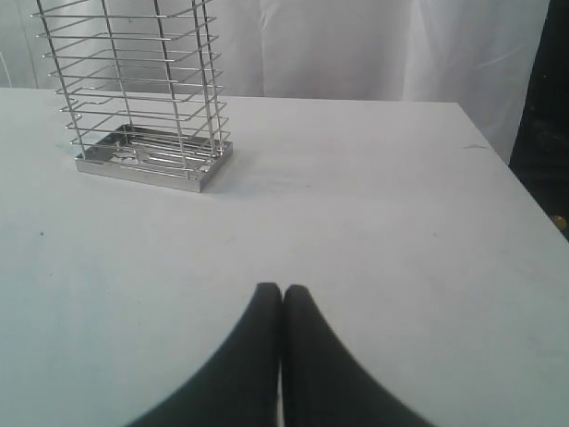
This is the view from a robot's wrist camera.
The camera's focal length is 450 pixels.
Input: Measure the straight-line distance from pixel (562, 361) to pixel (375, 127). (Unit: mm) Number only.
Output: 360
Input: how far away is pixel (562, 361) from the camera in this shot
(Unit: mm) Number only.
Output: 284
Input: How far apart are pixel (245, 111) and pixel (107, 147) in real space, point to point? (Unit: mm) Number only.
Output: 201
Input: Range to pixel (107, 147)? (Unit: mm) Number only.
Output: 486
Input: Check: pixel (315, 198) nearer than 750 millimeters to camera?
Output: Yep
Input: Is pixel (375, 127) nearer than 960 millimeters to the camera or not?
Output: Yep
